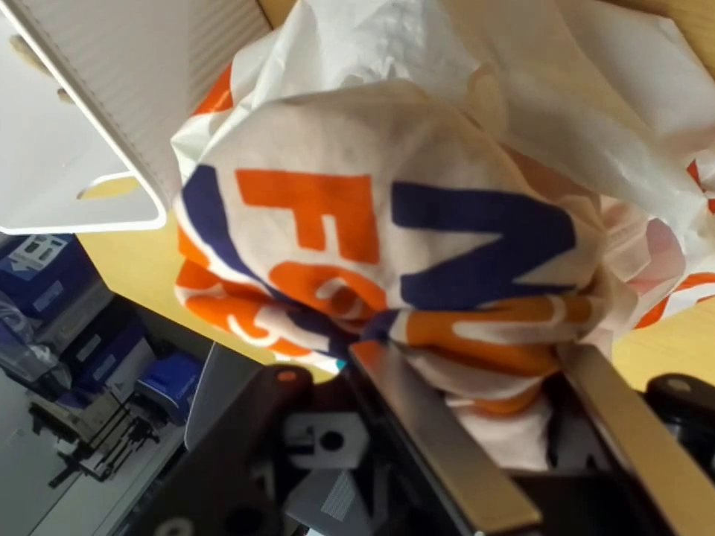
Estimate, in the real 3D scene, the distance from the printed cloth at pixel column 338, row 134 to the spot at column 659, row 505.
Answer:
approx. 8.2 cm
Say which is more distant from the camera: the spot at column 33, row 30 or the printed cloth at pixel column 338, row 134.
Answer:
the spot at column 33, row 30
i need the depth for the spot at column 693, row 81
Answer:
approx. 27.0 cm
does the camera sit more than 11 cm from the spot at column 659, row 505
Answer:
nope
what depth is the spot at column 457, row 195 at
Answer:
approx. 10.8 cm
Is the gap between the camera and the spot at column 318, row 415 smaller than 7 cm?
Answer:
nope
